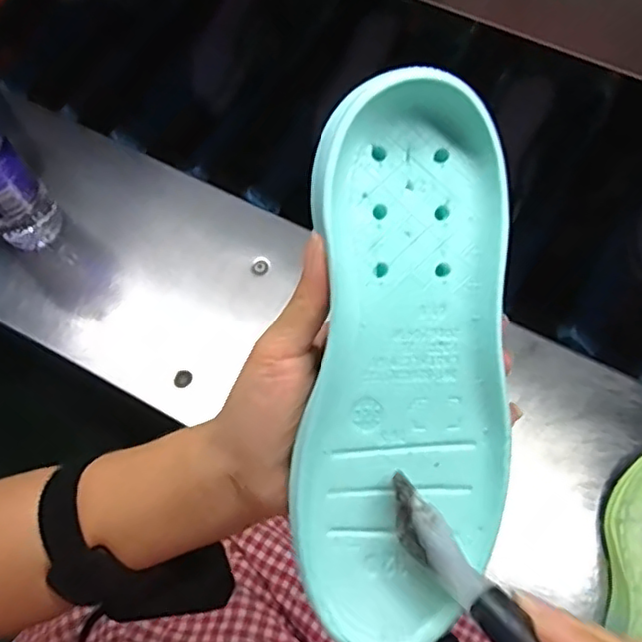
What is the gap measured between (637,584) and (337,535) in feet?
1.21

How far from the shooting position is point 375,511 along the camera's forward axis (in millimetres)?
257

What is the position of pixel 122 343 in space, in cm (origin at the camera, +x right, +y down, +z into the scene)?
(-20.8, 2.4, 66.1)

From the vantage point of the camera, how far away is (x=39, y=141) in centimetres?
72.5

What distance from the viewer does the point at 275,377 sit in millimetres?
249

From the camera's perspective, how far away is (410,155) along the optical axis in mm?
249

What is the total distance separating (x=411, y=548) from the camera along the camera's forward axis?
9.79 inches

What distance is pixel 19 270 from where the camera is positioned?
66.6 cm

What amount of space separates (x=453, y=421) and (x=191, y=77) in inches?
27.05

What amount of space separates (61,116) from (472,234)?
2.269 ft

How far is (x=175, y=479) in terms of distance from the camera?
0.27 m

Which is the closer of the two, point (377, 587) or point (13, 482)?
point (377, 587)

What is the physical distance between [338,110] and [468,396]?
0.13 meters

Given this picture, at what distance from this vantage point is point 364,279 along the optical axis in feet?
0.82

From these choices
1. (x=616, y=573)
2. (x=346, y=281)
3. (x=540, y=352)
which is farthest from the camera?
(x=540, y=352)

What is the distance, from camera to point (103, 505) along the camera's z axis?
283 mm

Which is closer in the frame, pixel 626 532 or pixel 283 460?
pixel 283 460

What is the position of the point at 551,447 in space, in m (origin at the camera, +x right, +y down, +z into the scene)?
(0.209, 0.115, 0.560)

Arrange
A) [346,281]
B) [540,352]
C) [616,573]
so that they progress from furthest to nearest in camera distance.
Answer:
[540,352]
[616,573]
[346,281]

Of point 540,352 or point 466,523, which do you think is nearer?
point 466,523

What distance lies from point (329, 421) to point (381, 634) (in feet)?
0.28

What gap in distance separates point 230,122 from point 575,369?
0.50 m

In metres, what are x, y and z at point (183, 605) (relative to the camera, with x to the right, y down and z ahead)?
(-0.073, 0.151, 0.332)
